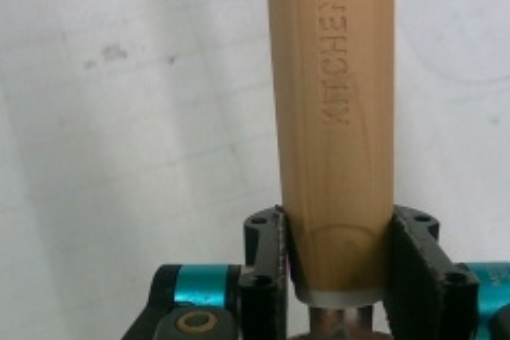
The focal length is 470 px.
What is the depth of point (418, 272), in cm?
8.4
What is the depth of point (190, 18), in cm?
17.7
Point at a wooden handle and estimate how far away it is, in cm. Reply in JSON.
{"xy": [330, 7], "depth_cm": 9.0}
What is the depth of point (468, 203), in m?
0.175
